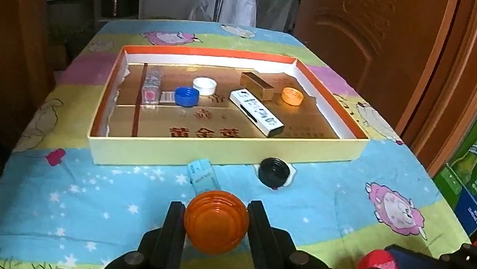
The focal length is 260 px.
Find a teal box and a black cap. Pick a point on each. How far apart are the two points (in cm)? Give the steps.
Teal box: pixel (203, 174), depth ≈ 22.1 cm
Black cap: pixel (273, 172), depth ≈ 23.4 cm
Difference in the image plane ≈ 6.4 cm
Depth difference = 23.4 − 22.1 = 1.3 cm
Distance = √(difference in the image plane² + depth difference²) = √(6.4² + 1.3²) = 6.5 cm
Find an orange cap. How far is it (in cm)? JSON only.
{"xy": [215, 227], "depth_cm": 11.3}
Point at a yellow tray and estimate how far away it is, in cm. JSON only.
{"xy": [225, 152], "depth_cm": 23.5}
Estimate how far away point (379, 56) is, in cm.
65.8
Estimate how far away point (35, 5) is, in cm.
22.5
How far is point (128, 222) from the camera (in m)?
0.182
